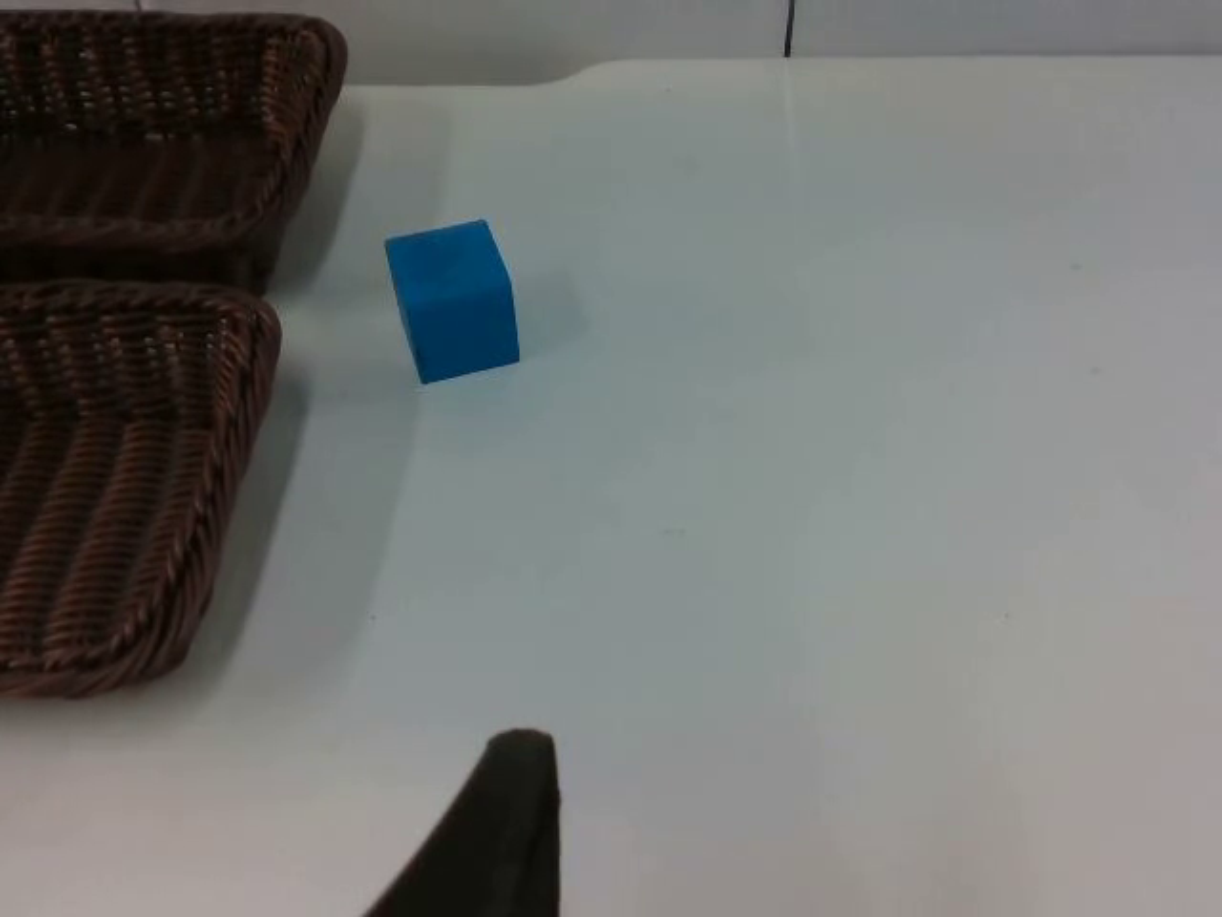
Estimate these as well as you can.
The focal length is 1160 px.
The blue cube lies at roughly 51.4 cm from the camera.
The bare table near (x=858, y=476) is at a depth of 50.3 cm.
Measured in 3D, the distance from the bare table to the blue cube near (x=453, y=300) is 19.3 cm.
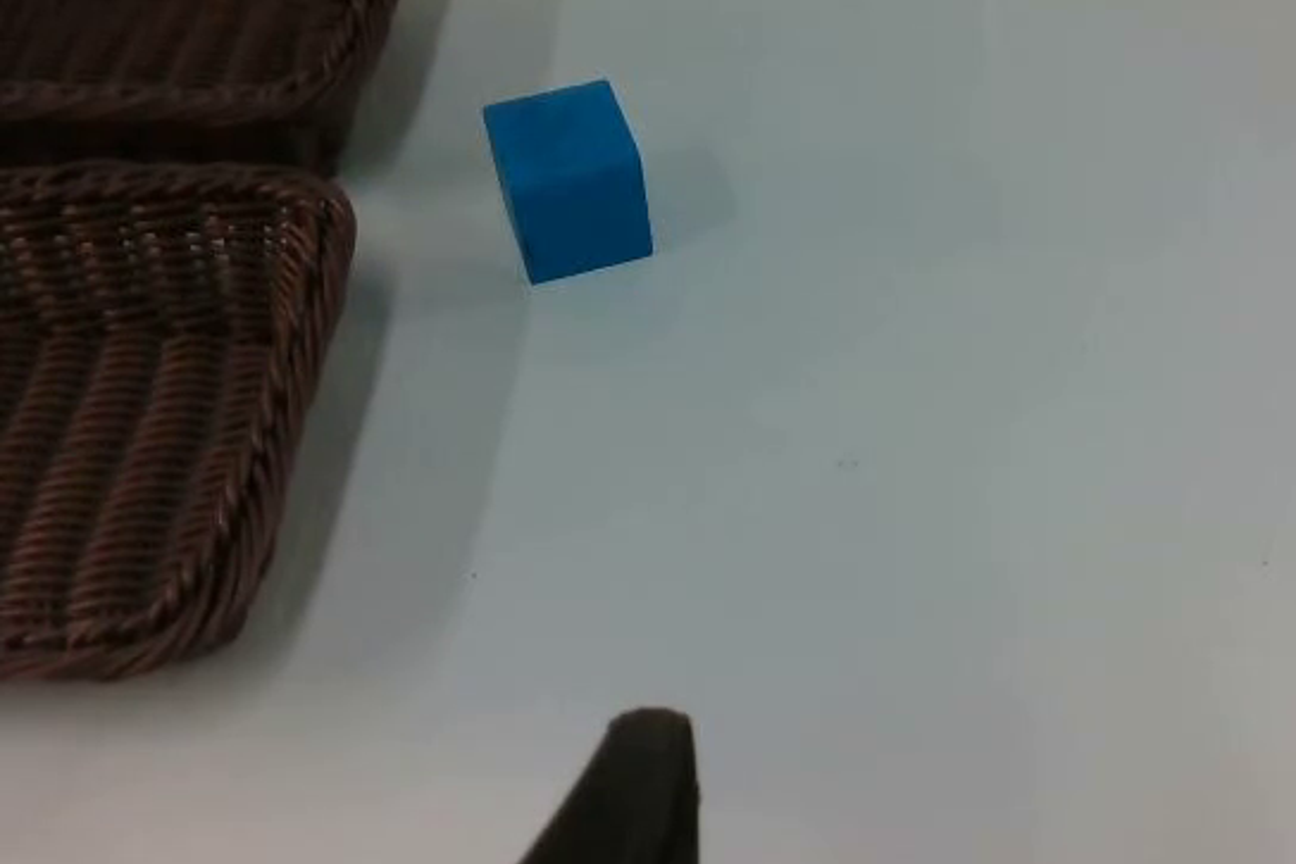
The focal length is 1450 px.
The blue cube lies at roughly 51.5 cm from the camera.
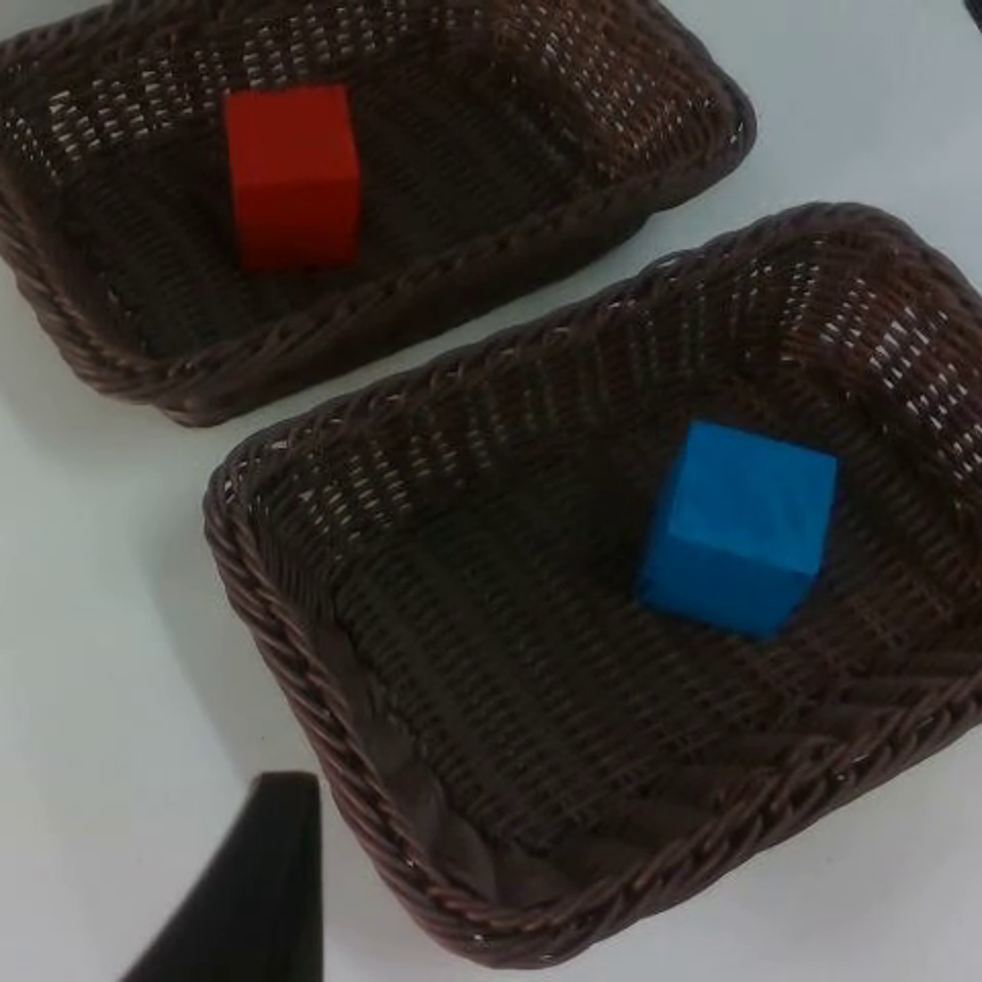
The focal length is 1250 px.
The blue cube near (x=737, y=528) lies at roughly 41.3 cm from the camera.
